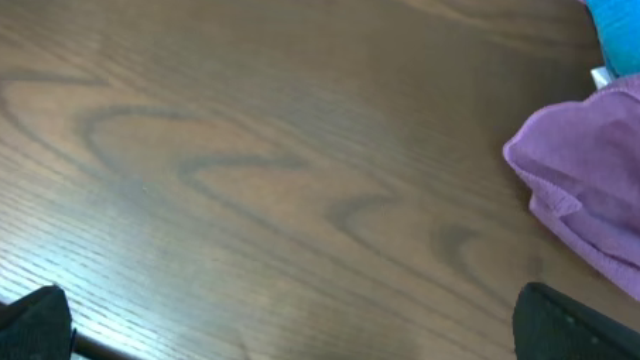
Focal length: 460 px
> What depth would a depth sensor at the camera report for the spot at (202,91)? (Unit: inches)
15.9
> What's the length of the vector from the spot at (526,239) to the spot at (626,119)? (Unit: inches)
4.9
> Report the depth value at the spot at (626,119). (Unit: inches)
15.2
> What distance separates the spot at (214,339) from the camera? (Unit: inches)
14.7
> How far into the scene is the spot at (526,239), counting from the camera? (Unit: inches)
16.2
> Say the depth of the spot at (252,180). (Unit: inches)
15.6
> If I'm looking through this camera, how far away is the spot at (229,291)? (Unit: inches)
14.9
